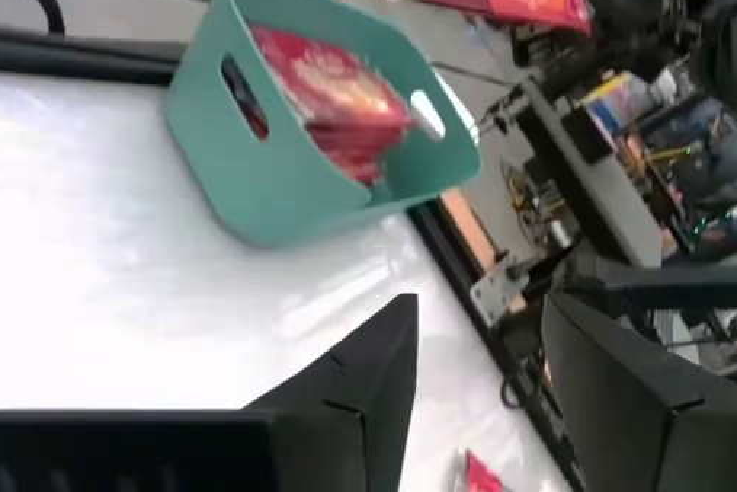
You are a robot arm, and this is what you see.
Find the depth of the bags at 333,92. Use m. Reply in plain English.
Answer:
The distance from the camera to the bags at 333,92 is 0.381 m.
fingers to the basket at 260,172 how far
Use m. Reply in plain English.
Answer:
The Euclidean distance from the gripper fingertips to the basket at 260,172 is 0.242 m.
Tell me the horizontal and vertical moves to align the end effector with the bags at 333,92. Use m. Reply in plain English.
Answer:
To center the bags at 333,92 on the tool axis, the gripper moves 0.096 m left and 0.034 m up.
